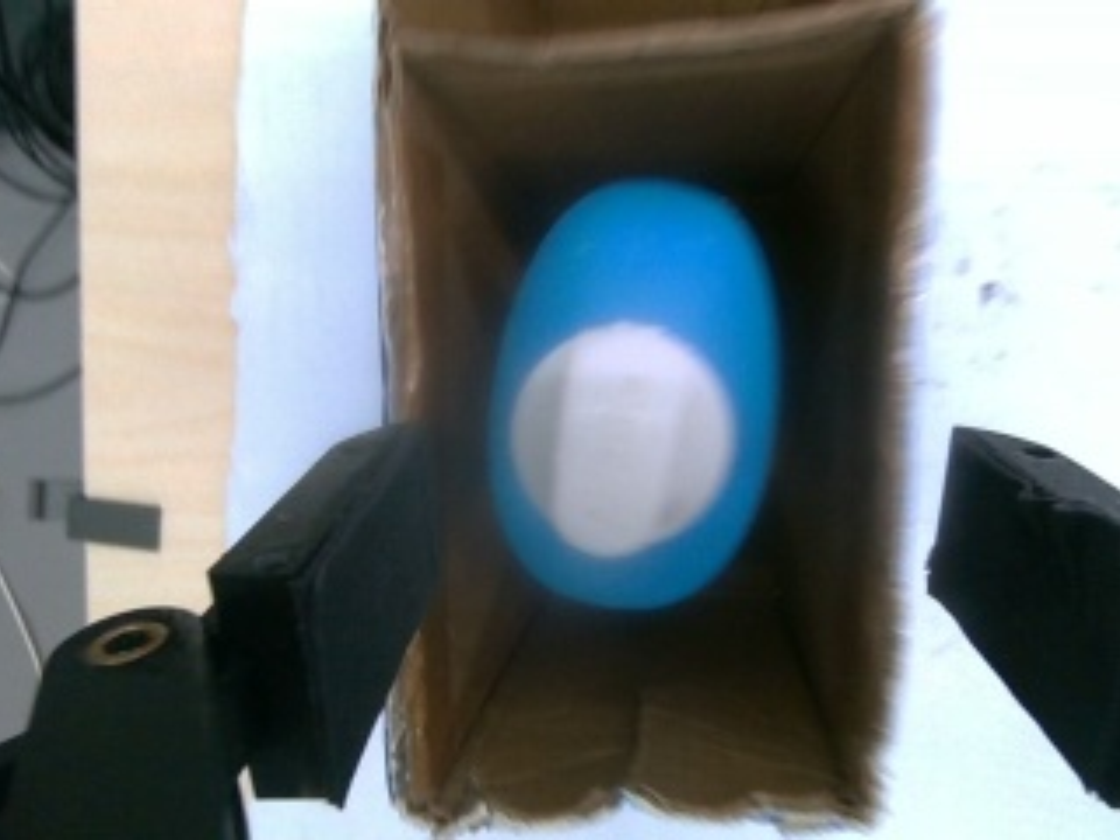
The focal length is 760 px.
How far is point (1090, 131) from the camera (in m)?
0.285
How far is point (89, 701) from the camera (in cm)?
5.7
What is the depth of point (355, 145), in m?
0.313
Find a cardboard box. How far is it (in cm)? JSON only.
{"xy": [715, 78], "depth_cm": 15.5}
